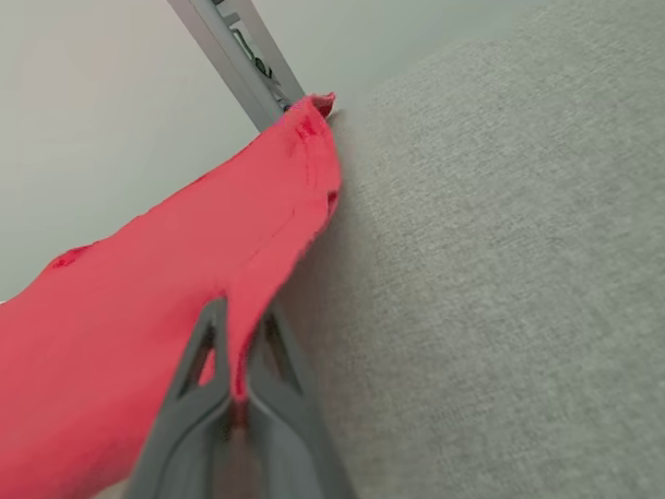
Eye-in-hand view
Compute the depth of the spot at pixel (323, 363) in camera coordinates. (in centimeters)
17.7
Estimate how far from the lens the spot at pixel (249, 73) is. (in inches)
22.2
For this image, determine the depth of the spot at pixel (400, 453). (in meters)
0.146
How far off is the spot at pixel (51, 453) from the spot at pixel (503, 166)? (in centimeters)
17.4
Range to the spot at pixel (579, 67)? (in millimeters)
227
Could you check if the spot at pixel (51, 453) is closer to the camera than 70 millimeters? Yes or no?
no
